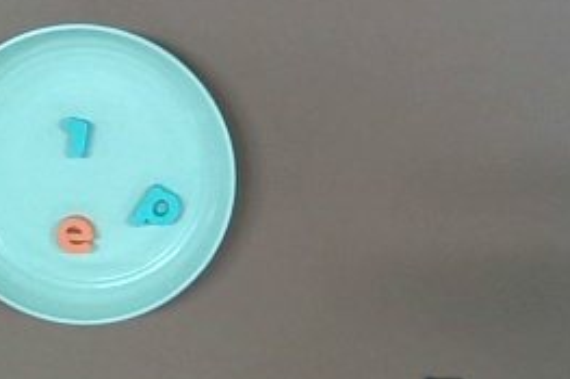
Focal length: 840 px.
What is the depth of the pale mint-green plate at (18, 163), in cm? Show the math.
Physical span ≈ 20.0 cm
Edge pixels: (82, 24), (82, 323)
Span in pixels = 323 - 24 = 299 px
Depth = focal length * physical span / span in pixels = 840 * 20.0 / 299 = 56.2 cm
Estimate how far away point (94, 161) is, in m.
0.560
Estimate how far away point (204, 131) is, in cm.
54.7
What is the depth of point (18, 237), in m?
0.566
